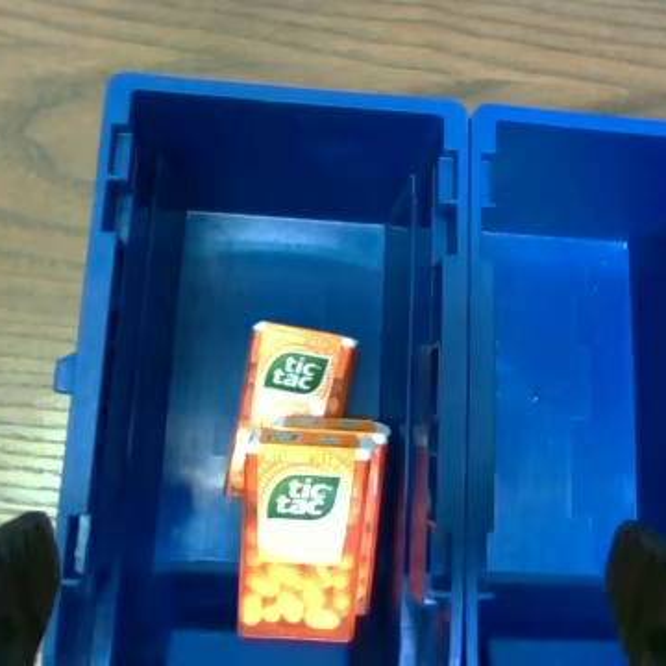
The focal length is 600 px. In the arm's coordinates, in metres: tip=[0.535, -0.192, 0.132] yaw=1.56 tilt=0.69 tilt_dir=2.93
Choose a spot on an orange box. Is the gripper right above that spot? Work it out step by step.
Orange box: at (302, 359)
Where the gripper would land: (291, 512)
Gap right in the image ≈ 0.002 m
Gap up in the image ≈ 0.048 m
Image right, in the arm's axes = (cos(yaw), sin(yaw)) = (cos(1.56), sin(1.56)) = (0.011, 1.000)
Image up, in the arm's axes = (-sin(yaw), cos(yaw)) = (-1.000, 0.011)
Move = gap right × image right + gap up × image up = 0.002 × (0.011, 1.000) + 0.048 × (-1.000, 0.011) = (-0.048, 0.003) m
Goal = tip + move = (0.535, -0.192) + (-0.048, 0.003) = (0.487, -0.189) m
Length of the move = √((-0.048)² + 0.003²) = 0.048 m
Lined up (within 0.02 m)? 0.048 ≥ 0.02, so no
